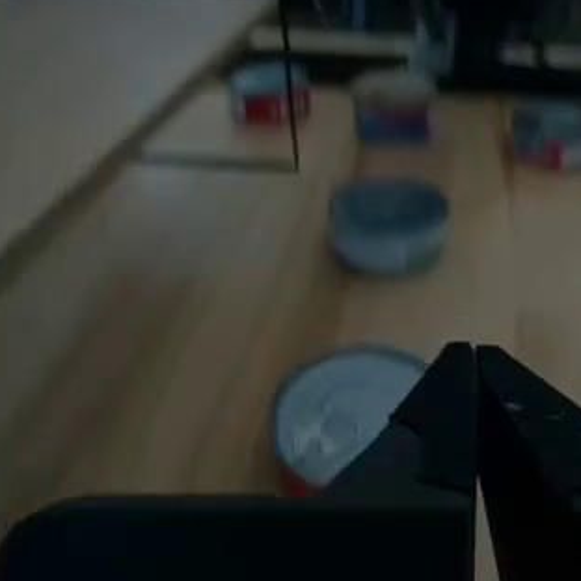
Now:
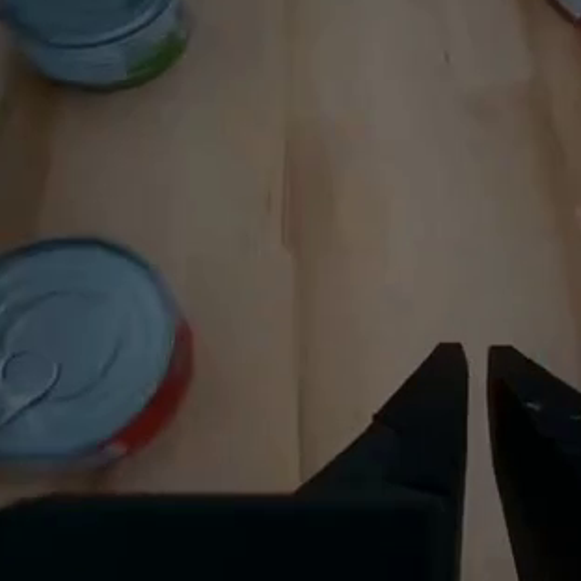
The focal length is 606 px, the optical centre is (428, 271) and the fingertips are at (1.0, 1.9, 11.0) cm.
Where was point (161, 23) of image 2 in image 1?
[435, 234]
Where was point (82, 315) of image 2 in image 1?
[376, 399]
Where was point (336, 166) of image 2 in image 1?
[554, 341]
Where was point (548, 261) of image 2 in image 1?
out of view
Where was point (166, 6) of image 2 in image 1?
[441, 224]
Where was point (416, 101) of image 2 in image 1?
out of view
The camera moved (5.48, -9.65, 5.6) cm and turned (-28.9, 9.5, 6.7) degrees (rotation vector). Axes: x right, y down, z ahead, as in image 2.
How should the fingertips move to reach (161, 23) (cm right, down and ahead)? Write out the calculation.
Same point in image 1: (435, 234)
Lens distortion: small
With the camera's turn undone = (435, 234) rotated by (28.9, -9.5, -6.7) degrees = (298, -111)
Shift in x = 298 - 161 = 137 px
Pixels from centre = 298 - 428 = -130 px
Depth = (focal length * move right - pixels from centre * move ahead) / shift = (606 * 5.48 - (-130) * 5.6) / 137 = (3320.88 - (-728)) / 137 = 4048.88 / 137 = 29.6 cm
Right of the camera ~ -13.2 cm
Down from the camera ~ -12.3 cm
From the fingertips = (right, down, depth) - fingertips = (-13.2, -12.3, 29.6) - (1.0, 1.9, 11.0) = (-14.2, -14.2, 18.6) cm
Between the fingers? no
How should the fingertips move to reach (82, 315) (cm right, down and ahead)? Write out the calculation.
Same point in image 1: (376, 399)
Lens distortion: small
With the camera's turn undone = (376, 399) rotated by (28.9, -9.5, -6.7) degrees = (266, 97)
Shift in y = 97 - 315 = -218 px
Pixels from centre = 97 - 271 = -174 px
Depth = (focal length * move down - pixels from centre * move ahead) / shift = (606 * (-9.65) - (-174) * 5.6) / (-218) = (-5847.9 - (-974.4)) / (-218) = -4873.5 / (-218) = 22.4 cm
Right of the camera = (x - centre x) * depth / focal length = (82 - 428) * 22.4 / 606 = -12.8 cm
Down from the camera = (y - centre y) * depth / focal length = (315 - 271) * 22.4 / 606 = 1.6 cm
From the fingertips = (right, down, depth) - fingertips = (-12.8, 1.6, 22.4) - (1.0, 1.9, 11.0) = (-13.8, -0.3, 11.4) cm
Between the fingers? no
